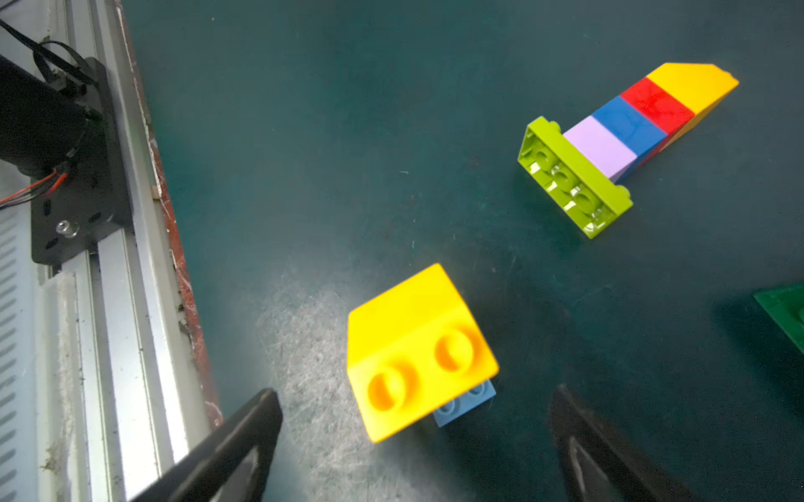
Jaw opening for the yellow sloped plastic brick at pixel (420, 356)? 4.2 cm wide.
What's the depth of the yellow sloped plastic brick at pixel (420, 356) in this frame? Estimated at 8.5 cm.
